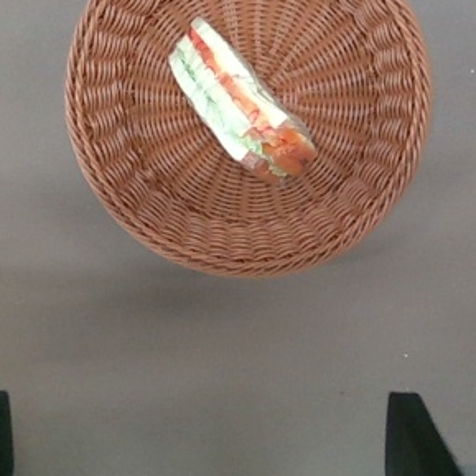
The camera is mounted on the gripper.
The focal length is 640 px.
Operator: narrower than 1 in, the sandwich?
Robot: nope
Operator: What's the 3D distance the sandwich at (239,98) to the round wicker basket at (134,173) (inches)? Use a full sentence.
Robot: A string stretched from the sandwich to the round wicker basket would measure 5.8 in.
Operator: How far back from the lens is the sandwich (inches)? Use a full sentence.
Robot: The range from the camera to the sandwich is 18.1 in.
